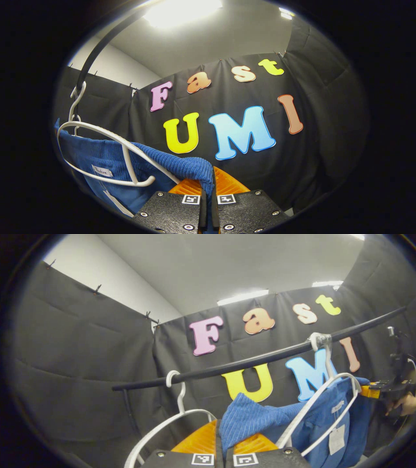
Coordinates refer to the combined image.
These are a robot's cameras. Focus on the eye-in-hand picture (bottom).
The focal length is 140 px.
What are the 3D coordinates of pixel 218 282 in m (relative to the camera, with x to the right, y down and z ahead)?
(0.161, -1.341, 2.158)

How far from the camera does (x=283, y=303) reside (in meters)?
1.067

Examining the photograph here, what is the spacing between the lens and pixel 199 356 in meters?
1.085

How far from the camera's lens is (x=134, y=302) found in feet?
4.690

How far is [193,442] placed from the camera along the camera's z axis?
81 mm

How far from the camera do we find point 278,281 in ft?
6.973

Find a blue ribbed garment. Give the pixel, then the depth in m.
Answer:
(246, 417), 0.108 m

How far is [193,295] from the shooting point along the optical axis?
2427mm

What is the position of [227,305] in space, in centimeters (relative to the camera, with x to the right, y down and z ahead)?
(17.5, -46.7, 120.7)

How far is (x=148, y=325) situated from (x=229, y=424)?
4.624ft

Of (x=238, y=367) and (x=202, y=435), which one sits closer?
(x=202, y=435)

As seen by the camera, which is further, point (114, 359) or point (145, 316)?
point (145, 316)

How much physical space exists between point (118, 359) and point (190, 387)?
56.7cm

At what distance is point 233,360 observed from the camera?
99.3 centimetres

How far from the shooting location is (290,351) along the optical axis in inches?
8.16

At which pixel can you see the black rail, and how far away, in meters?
[246,364], 0.231 meters

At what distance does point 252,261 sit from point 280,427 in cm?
238.8

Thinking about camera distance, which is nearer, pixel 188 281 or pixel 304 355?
pixel 304 355

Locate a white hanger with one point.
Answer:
(309,404)

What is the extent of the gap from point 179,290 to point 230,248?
1.190m
